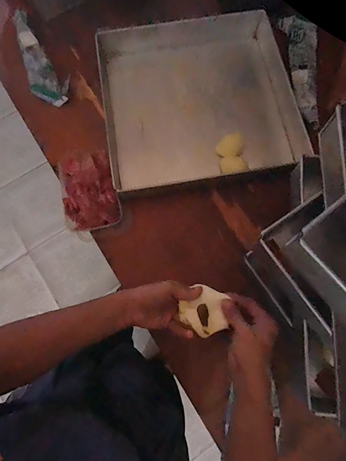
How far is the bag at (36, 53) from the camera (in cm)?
67.8
